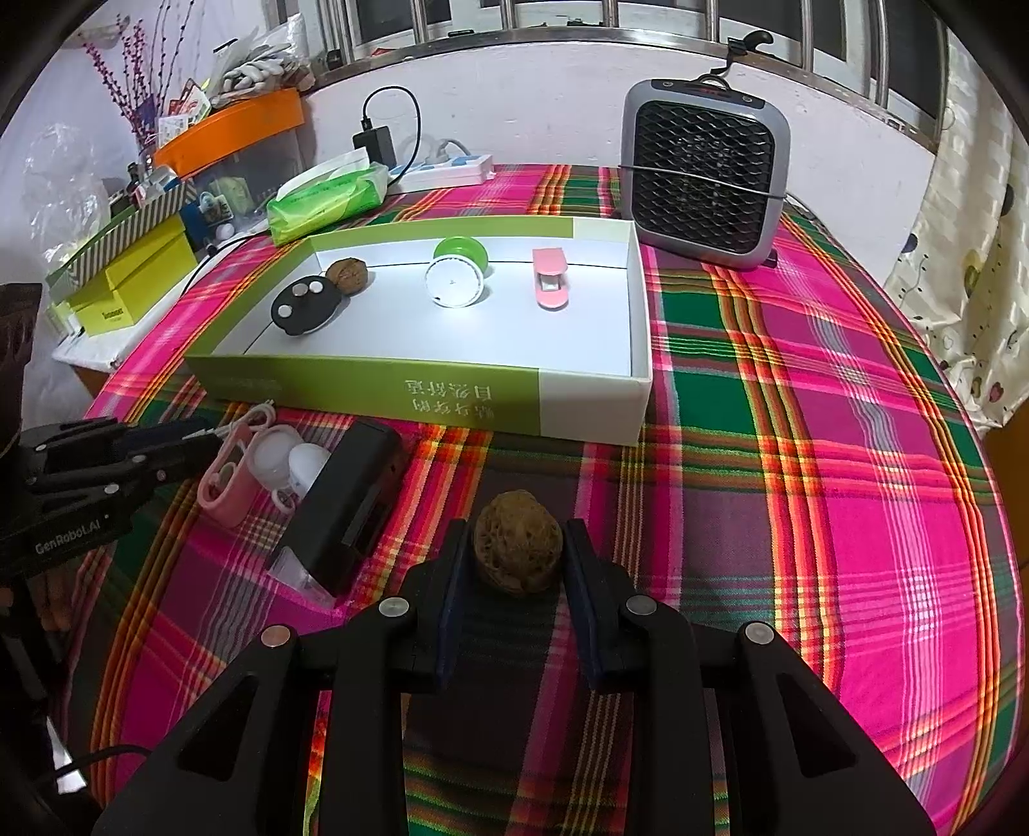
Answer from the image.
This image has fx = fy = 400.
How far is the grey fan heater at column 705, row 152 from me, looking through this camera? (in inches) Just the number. 7.1
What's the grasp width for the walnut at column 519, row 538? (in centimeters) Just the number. 2.5
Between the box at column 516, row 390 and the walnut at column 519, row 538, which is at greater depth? box
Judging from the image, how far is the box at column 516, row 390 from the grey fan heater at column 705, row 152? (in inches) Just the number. 8.1
